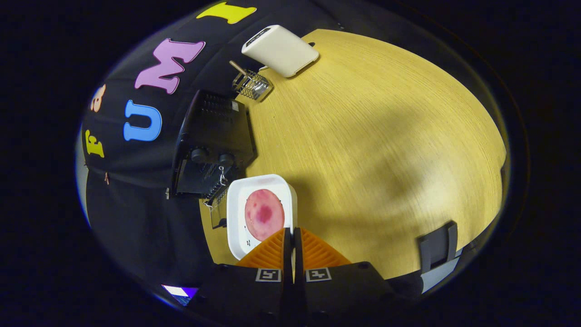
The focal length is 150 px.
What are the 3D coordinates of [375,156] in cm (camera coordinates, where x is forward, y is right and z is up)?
(18.9, 11.4, 2.1)

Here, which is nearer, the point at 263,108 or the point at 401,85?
the point at 401,85

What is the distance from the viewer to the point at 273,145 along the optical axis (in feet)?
1.096

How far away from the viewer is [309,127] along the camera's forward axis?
27.1 cm

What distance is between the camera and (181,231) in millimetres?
676

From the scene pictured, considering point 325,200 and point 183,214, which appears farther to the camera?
point 183,214

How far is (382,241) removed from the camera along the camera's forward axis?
0.533ft

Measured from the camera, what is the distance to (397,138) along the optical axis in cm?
16.7

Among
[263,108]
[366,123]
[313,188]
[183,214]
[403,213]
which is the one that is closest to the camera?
[403,213]

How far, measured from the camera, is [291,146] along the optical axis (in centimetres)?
29.6

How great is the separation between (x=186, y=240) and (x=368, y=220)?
41.37 inches

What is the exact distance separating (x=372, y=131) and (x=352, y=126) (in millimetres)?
34

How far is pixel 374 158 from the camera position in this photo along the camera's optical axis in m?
0.190

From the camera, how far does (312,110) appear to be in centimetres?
27.0

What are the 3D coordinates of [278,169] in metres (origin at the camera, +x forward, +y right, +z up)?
(0.315, -0.036, 0.000)

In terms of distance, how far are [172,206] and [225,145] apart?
2.786 feet

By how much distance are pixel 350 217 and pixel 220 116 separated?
1.219 ft

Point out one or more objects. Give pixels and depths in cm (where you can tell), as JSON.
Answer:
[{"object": "black toaster oven", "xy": [213, 145], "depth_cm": 26.9}, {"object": "wire basket", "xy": [251, 85]}, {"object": "wooden table", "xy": [372, 150], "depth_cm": 19.2}, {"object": "white tray", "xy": [236, 213], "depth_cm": 22.2}, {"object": "cream-coloured flat box", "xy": [280, 50]}]
